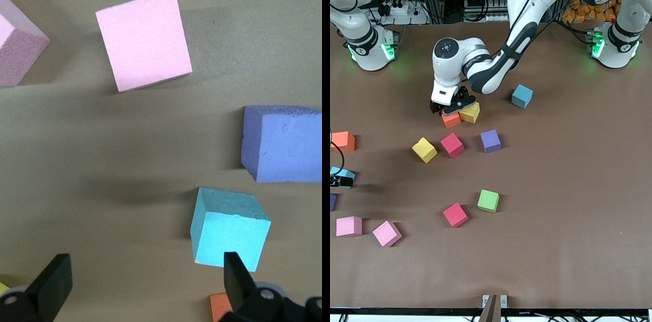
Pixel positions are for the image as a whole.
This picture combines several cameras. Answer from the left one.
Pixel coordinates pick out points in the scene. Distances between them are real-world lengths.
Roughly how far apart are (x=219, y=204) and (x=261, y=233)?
4.6 cm

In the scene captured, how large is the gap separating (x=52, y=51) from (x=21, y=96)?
57 mm

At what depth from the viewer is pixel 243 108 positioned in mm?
262

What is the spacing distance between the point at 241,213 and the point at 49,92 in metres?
0.225

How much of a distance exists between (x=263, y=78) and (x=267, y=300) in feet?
0.699

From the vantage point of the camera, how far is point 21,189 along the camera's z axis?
301 millimetres

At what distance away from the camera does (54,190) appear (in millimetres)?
300

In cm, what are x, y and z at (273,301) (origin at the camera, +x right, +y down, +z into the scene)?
(4.4, 5.5, 9.9)

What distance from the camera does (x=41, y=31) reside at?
0.809ft

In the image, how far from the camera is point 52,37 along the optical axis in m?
0.251

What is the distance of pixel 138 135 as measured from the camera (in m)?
0.276

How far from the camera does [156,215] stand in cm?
30.3

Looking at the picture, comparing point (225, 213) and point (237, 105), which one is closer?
point (225, 213)

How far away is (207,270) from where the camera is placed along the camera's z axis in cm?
32.3

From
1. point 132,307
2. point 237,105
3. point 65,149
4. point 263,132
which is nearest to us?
point 263,132

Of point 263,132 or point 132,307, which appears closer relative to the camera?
point 263,132

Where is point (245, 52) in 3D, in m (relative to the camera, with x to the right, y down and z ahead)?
(0.081, -0.105, 0.247)
